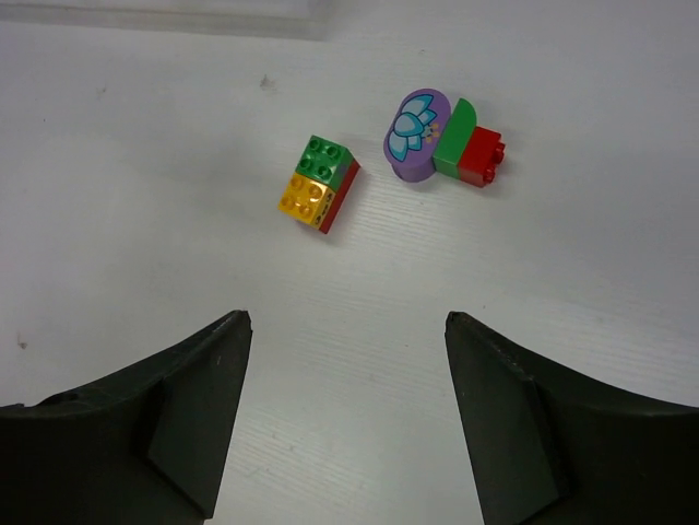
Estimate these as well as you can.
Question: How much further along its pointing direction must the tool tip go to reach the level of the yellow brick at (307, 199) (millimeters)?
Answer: Roughly 162 millimeters ahead of the tips.

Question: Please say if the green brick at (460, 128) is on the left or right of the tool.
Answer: Hmm, right.

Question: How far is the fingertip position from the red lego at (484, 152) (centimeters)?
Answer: I'd put it at 19.6 centimeters.

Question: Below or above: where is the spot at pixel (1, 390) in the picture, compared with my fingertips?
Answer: The spot at pixel (1, 390) appears below the fingertips in the picture.

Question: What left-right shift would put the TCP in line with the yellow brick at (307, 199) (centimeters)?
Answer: I'd say 3.0 centimeters left.

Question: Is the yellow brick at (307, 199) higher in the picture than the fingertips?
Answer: Yes.

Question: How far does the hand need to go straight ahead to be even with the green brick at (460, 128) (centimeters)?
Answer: 18.5 centimeters forward.

